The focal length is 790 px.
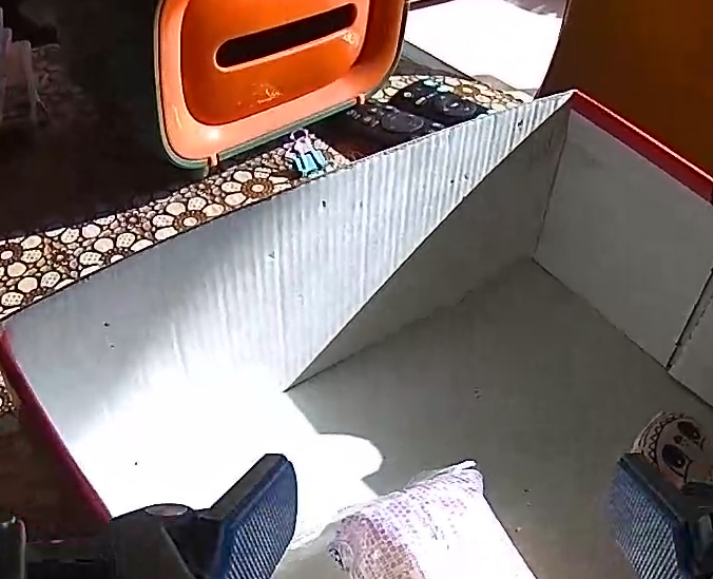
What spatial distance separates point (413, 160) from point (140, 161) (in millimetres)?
232

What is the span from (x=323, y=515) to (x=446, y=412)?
7.8 centimetres

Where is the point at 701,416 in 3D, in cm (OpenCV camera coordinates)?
(16.9, 6.3, 36.0)

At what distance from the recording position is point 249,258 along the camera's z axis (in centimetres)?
29.6

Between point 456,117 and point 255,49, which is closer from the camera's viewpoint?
point 255,49

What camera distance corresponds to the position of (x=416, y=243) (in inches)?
14.08

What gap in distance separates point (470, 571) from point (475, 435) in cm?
10.6

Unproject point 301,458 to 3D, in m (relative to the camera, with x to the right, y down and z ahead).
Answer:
(-0.024, 0.072, 0.333)

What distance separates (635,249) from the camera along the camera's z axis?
1.210 ft

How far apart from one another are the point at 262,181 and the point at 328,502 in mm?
227

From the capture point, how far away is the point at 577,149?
373 millimetres

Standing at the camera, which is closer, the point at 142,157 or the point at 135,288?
the point at 135,288

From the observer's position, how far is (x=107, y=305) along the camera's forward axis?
0.859 feet

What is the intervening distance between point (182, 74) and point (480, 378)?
226 millimetres

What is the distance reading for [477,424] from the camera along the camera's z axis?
0.353 meters

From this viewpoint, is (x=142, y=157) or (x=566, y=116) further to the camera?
(x=142, y=157)

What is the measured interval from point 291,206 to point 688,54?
0.487 metres

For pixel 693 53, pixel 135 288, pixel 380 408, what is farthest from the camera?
pixel 693 53

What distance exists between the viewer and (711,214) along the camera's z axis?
0.320 meters

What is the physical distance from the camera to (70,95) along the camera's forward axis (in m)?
0.542

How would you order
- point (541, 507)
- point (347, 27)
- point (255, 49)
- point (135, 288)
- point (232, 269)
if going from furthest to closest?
point (347, 27) → point (255, 49) → point (541, 507) → point (232, 269) → point (135, 288)

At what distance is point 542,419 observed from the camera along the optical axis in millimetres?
356

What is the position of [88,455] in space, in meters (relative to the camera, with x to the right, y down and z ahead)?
(-0.106, 0.064, 0.294)
